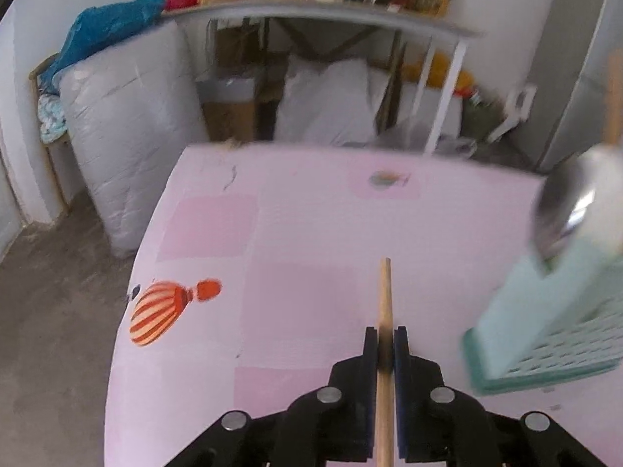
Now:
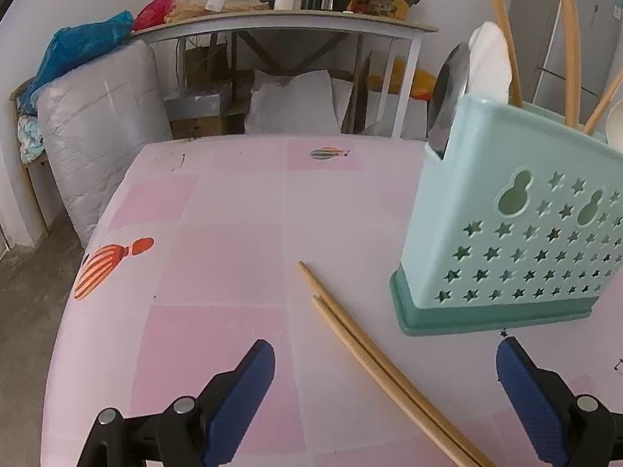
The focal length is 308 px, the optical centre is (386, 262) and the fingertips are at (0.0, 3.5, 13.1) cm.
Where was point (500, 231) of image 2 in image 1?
[575, 331]
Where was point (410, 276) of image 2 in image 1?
[490, 348]
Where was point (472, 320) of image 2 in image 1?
[528, 381]
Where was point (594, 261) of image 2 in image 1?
out of view
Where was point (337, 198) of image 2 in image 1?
[404, 237]
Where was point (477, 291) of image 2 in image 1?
[540, 365]
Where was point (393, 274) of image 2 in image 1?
[467, 332]
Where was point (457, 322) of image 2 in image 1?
[518, 384]
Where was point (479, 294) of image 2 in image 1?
[540, 366]
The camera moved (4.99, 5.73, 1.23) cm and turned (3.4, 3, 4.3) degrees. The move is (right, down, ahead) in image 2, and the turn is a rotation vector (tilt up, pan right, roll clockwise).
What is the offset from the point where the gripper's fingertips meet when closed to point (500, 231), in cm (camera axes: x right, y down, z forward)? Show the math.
In image 1: (575, 331)
Lens distortion: too large to triangulate
Depth by eye ≈ 14.3 cm
Right of the camera ≈ 5.6 cm
Down from the camera ≈ -1.5 cm
Offset = (right, down, depth) - fingertips = (5.6, -1.5, 14.3) - (0.0, 3.5, 13.1) = (5.6, -5.0, 1.2) cm
Between the fingers? no
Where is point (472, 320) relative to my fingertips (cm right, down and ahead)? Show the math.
In image 1: (528, 381)
Lens distortion: too large to triangulate
Depth by eye ≈ 19.1 cm
Right of the camera ≈ 5.5 cm
Down from the camera ≈ 3.8 cm
Offset = (right, down, depth) - fingertips = (5.5, 3.8, 19.1) - (0.0, 3.5, 13.1) = (5.5, 0.3, 6.0) cm
Between the fingers? no
